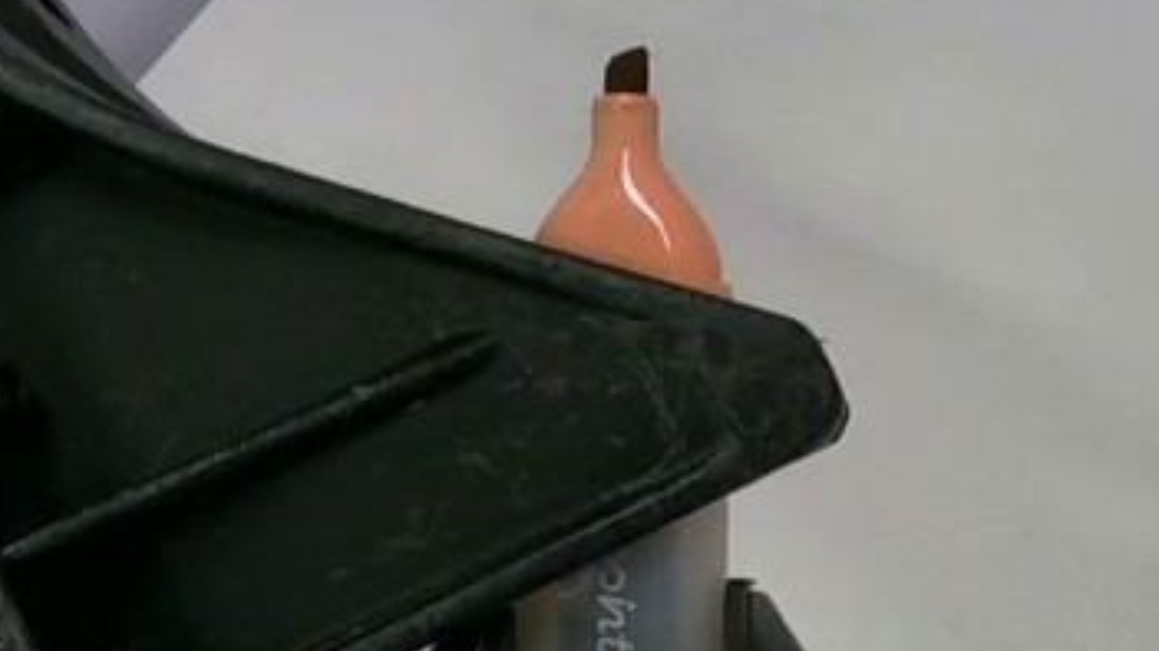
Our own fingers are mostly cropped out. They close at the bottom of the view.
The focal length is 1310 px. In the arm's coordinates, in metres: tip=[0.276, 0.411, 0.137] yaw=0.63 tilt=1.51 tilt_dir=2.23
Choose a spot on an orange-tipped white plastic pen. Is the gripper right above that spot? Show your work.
Orange-tipped white plastic pen: pixel (622, 642)
Going straight down, the gripper lands at: (624, 631)
Offset right in the image ≈ 0.000 m
Offset up in the image ≈ -0.002 m
Image right, in the arm's axes = (cos(yaw), sin(yaw)) = (cos(0.63), sin(0.63)) = (0.808, 0.589)
Image up, in the arm's axes = (-sin(yaw), cos(yaw)) = (-0.589, 0.808)
Move = offset right × image right + offset up × image up = 0.000 × (0.808, 0.589) + (-0.002) × (-0.589, 0.808) = (0.001, -0.002) m
Target = tip + move = (0.276, 0.411) + (0.001, -0.002) = (0.277, 0.409) m
Length of the move = √(0.001² + (-0.002)²) = 0.002 m
Lined up (within 0.02 m)? 0.002 < 0.02, so yes
